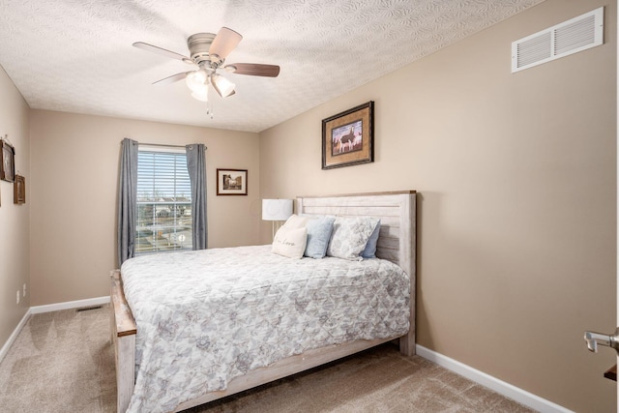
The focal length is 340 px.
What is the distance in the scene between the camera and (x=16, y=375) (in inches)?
100

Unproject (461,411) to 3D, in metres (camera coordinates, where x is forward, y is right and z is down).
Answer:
(2.10, 0.95, 1.28)

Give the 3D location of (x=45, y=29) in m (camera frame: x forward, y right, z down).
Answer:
(2.29, -1.80, -1.21)

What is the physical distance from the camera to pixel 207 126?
5.12 m

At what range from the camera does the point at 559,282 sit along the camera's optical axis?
6.52 feet

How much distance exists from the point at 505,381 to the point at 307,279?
1.50 metres

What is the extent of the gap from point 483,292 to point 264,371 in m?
1.61

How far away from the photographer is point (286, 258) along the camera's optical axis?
3002 mm

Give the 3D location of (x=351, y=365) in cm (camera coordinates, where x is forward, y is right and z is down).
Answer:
(271, 34, 128)

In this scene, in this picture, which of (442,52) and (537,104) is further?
(442,52)

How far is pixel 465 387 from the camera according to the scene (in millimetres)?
2365

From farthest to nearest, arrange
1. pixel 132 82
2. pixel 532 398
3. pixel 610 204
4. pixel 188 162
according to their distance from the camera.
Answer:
pixel 188 162, pixel 132 82, pixel 532 398, pixel 610 204

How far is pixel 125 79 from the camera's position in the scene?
10.5ft

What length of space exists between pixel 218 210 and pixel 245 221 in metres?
0.48

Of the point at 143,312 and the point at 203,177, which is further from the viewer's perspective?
the point at 203,177

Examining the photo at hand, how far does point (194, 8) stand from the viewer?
205 centimetres

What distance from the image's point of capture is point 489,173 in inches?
92.4

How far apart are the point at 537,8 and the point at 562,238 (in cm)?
143

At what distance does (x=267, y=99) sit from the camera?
3.84m

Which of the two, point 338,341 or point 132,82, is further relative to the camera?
point 132,82

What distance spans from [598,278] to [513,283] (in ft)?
1.52

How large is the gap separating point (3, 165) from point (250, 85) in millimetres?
2248

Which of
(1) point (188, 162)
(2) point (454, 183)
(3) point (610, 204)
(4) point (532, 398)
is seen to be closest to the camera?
(3) point (610, 204)
